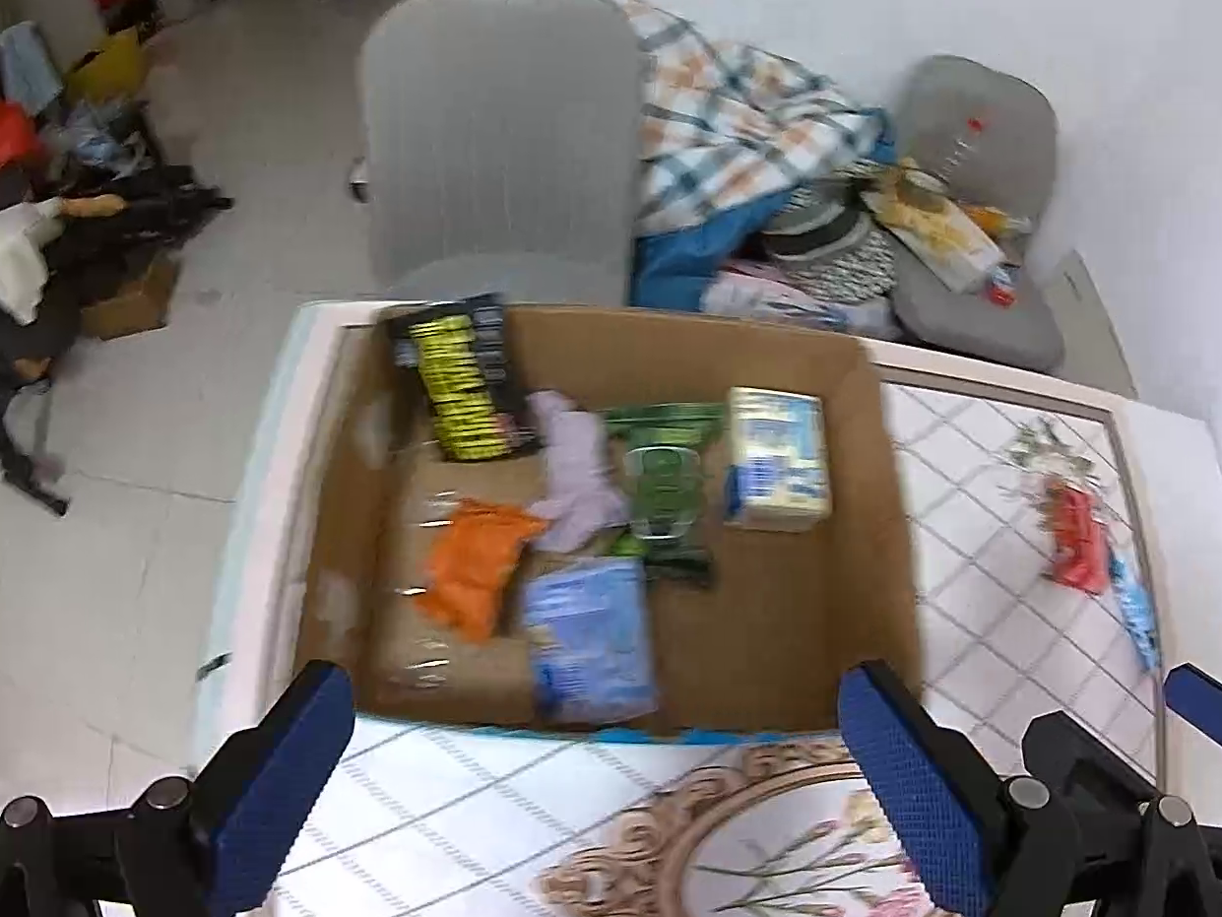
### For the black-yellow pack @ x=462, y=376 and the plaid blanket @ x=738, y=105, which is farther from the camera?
the plaid blanket

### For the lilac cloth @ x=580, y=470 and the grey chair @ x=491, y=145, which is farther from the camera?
the grey chair

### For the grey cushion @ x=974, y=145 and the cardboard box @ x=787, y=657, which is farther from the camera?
the grey cushion

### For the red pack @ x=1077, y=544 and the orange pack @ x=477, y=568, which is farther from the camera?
the red pack

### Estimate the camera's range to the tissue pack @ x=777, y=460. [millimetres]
392 mm

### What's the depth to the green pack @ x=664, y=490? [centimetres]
38.0 cm

